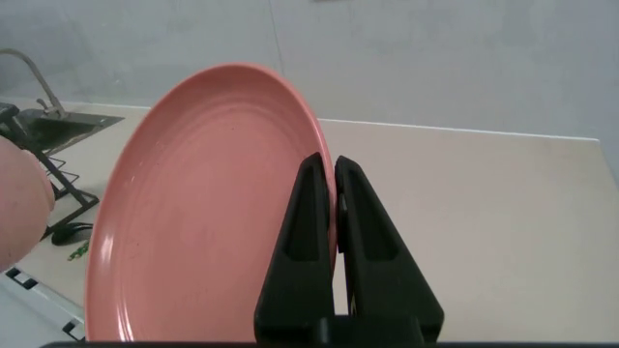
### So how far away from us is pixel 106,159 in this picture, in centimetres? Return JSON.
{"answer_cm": 79.5}

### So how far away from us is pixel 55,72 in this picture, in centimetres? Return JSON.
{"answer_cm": 121.8}

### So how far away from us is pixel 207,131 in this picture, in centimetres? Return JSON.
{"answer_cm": 17.0}

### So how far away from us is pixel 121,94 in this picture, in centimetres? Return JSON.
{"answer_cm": 110.3}

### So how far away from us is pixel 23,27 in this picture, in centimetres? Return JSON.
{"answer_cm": 112.4}

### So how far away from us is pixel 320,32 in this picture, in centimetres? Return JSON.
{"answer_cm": 66.2}

